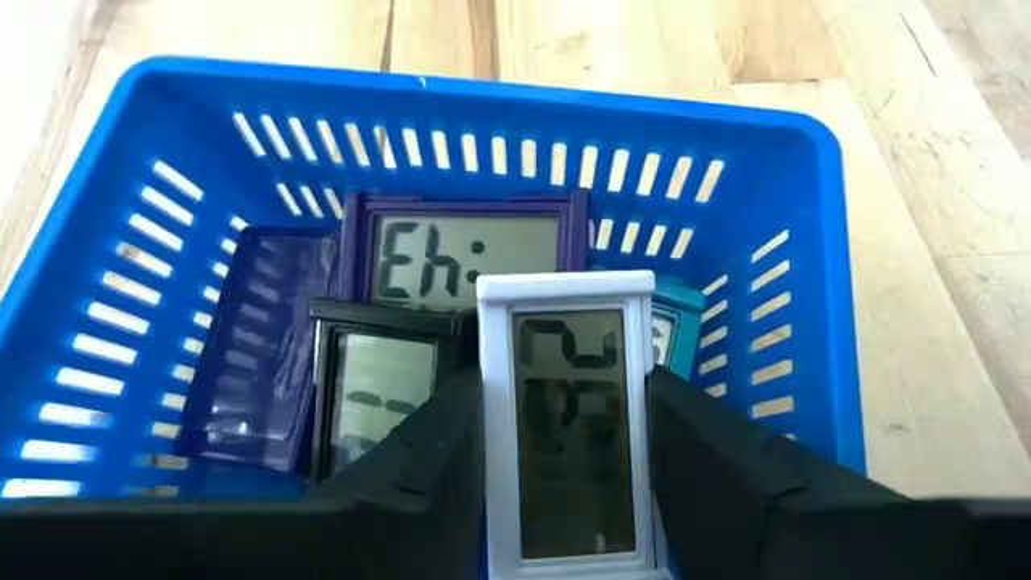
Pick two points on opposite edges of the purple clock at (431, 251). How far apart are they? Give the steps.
True size ≈ 5.3 cm
Opposite edges: (342, 253), (585, 249)
Apparent size = √((585 - 342)² + (253 - 249)²) = 243 px
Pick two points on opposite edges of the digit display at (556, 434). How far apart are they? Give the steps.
True size ≈ 2.1 cm
Opposite edges: (517, 436), (627, 431)
Apparent size = √((627 - 517)² + (436 - 431)²) = 110 px
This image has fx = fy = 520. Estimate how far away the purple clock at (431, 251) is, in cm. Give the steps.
Distance from the camera = focal length · true size / apparent size = 520 · 5.3 / 243 = 11.3 cm
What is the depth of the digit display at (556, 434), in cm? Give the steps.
Distance from the camera = focal length · true size / apparent size = 520 · 2.1 / 110 = 9.9 cm
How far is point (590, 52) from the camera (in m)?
0.20
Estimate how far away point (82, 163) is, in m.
0.10
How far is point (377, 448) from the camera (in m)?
0.07
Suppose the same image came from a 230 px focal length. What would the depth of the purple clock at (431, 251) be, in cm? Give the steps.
Distance from the camera = focal length · true size / apparent size = 230 · 5.3 / 243 = 5.0 cm
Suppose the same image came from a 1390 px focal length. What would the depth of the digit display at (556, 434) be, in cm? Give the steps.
Distance from the camera = focal length · true size / apparent size = 1390 · 2.1 / 110 = 26.5 cm
